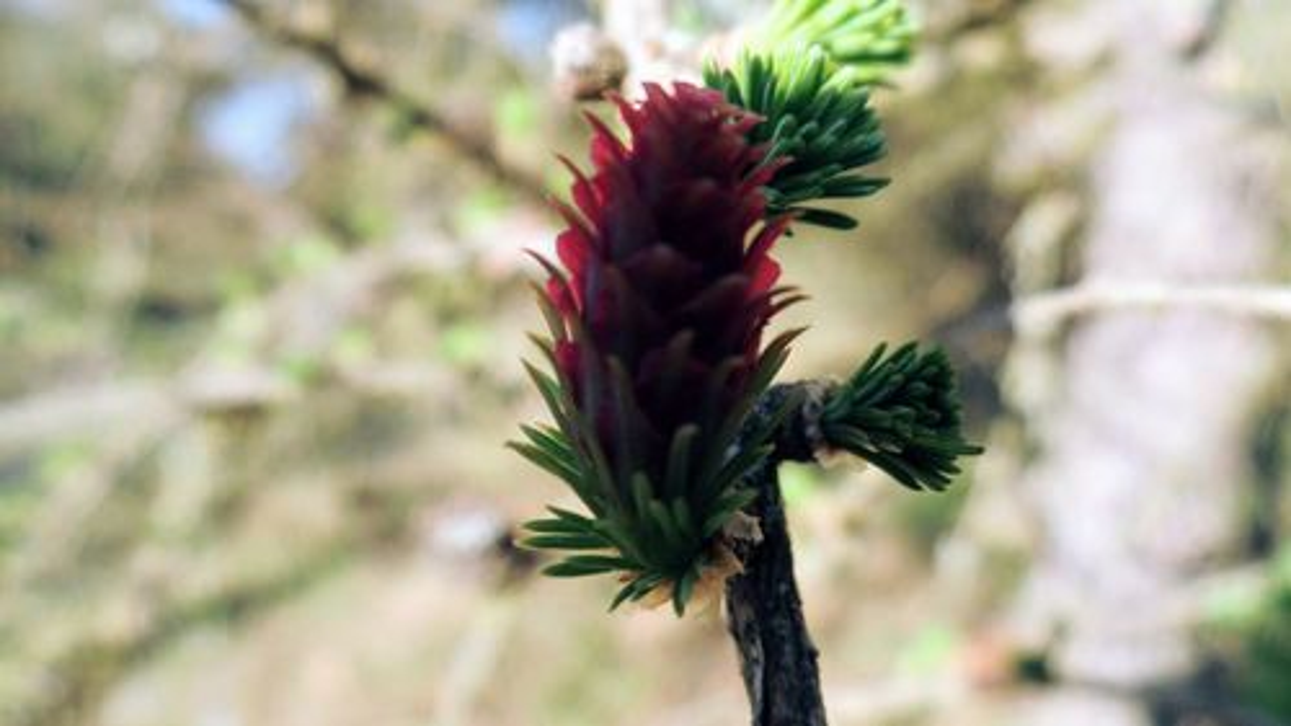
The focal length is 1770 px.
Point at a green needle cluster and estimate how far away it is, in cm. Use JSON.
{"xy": [806, 127], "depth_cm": 9.8}
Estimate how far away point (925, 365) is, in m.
0.096
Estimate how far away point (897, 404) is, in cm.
9.5
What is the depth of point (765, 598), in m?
0.088
